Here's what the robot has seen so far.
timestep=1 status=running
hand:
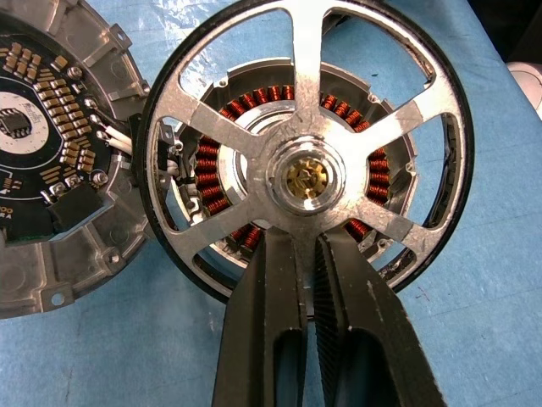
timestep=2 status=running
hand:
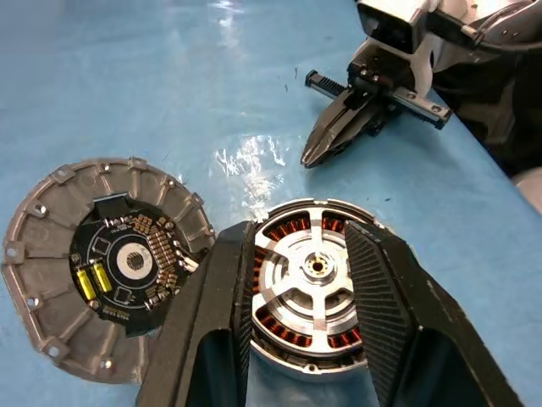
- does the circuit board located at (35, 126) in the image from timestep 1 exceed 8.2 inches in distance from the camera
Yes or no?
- No.
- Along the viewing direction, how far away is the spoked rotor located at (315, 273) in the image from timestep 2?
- About 6.7 inches.
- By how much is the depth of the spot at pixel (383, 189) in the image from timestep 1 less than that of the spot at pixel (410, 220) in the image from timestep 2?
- 3.6 inches.
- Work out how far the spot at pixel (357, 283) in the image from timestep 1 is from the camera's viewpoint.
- About 2.7 inches.
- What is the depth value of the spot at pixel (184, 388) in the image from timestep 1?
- About 4.8 inches.
